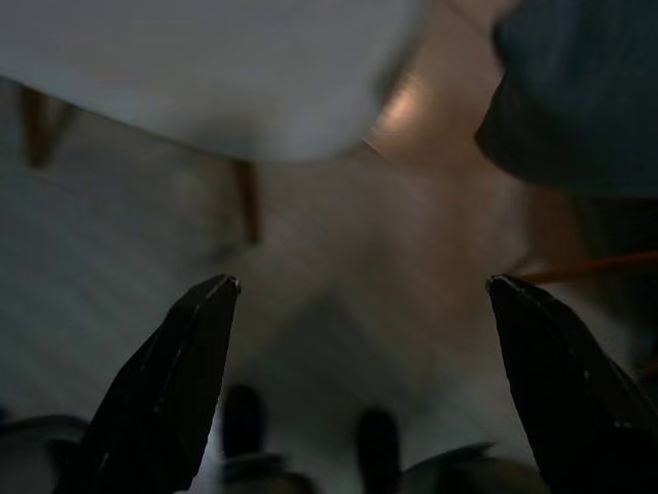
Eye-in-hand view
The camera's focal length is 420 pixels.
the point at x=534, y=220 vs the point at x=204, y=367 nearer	point at x=204, y=367
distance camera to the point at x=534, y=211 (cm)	83.8
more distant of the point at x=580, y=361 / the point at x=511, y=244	point at x=511, y=244
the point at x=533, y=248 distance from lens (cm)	81.9
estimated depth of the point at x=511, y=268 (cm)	79.8
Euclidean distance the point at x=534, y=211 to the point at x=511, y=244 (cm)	9.5
